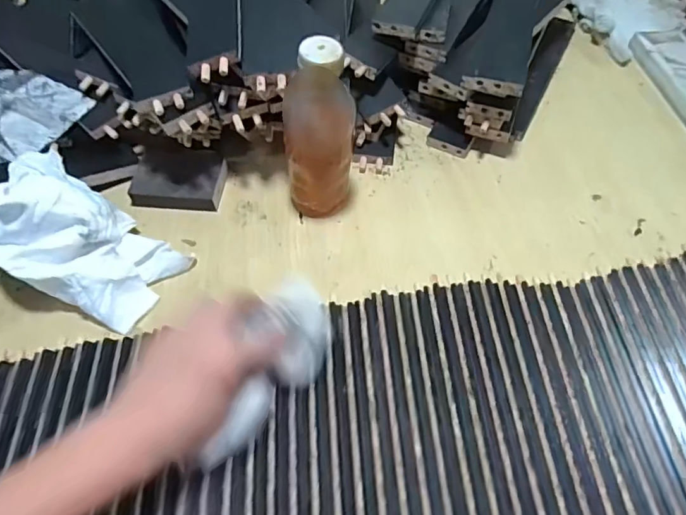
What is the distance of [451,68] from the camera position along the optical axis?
23.82 inches

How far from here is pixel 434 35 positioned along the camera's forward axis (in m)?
0.609

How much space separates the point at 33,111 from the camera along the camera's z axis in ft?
1.985

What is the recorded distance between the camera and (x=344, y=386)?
0.431 metres

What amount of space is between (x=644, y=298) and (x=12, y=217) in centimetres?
60.4

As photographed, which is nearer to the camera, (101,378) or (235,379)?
(235,379)

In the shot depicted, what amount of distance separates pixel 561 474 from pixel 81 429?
346 mm

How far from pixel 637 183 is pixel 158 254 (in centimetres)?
58.1

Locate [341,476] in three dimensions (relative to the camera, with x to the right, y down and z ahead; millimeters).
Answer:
(0, 169, 391)

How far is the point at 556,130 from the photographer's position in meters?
0.676

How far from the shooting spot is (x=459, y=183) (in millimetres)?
624

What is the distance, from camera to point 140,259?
552 millimetres

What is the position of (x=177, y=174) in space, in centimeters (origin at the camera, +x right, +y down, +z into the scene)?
(-19.8, -10.0, 62.3)

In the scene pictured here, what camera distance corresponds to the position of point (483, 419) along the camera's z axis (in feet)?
1.358

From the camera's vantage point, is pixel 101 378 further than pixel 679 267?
No

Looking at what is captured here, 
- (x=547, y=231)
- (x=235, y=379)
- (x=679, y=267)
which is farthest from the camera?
(x=547, y=231)

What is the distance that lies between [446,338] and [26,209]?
40.8cm

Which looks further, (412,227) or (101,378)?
(412,227)

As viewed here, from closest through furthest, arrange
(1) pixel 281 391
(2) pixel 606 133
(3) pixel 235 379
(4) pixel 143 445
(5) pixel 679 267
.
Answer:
(4) pixel 143 445, (3) pixel 235 379, (1) pixel 281 391, (5) pixel 679 267, (2) pixel 606 133

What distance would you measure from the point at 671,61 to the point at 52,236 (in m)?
0.838

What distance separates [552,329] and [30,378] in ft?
1.508

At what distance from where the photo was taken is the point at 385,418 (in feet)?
1.363

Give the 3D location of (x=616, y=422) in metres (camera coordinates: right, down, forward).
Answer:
(0.229, 0.138, 0.409)
